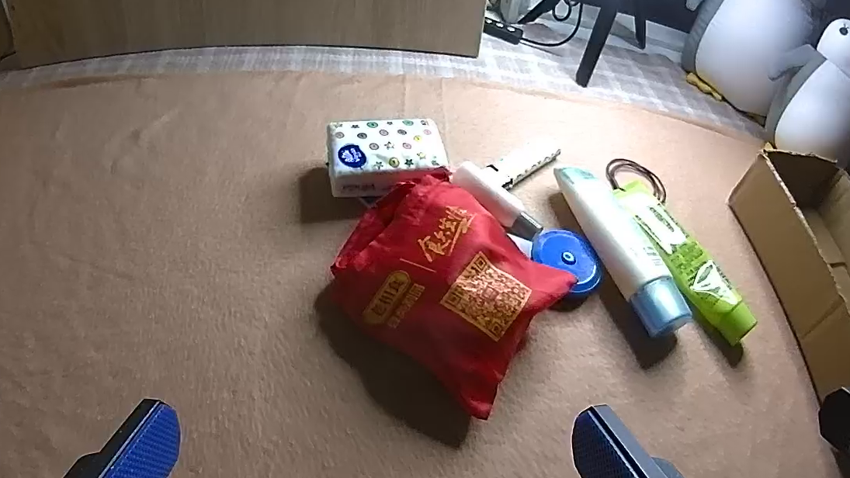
Operator: Which is shorter in length in real life, the pale blue cap at <657, 303> or the red bag at <428, 271>?
Robot: the pale blue cap
Operator: If you use the pale blue cap at <657, 303> as a reference, is the red bag at <428, 271> on the left or the right in the photo?
Robot: left
